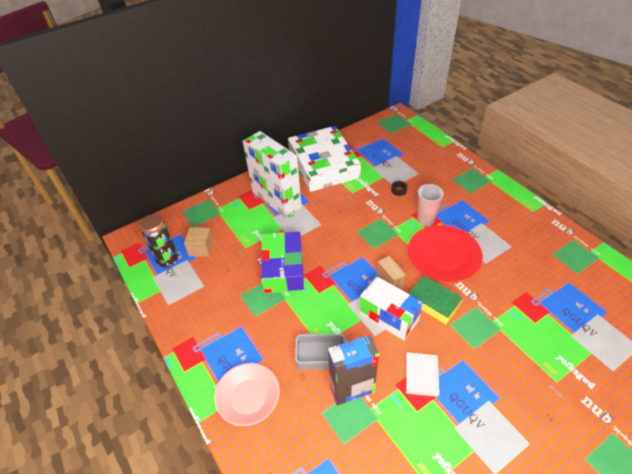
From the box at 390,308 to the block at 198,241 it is 0.5 m.
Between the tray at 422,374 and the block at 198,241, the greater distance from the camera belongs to the block.
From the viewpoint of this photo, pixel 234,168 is 1.6 m away.
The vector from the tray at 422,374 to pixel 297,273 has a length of 0.4 m.
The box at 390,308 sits 1.1 m from the camera.
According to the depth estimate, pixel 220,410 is 1.0 m from the camera.
